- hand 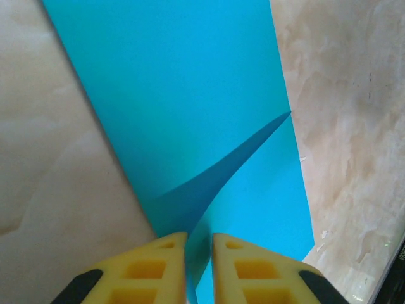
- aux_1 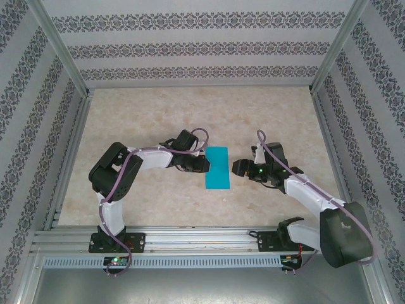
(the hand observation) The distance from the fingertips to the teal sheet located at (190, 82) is 6.2 cm.
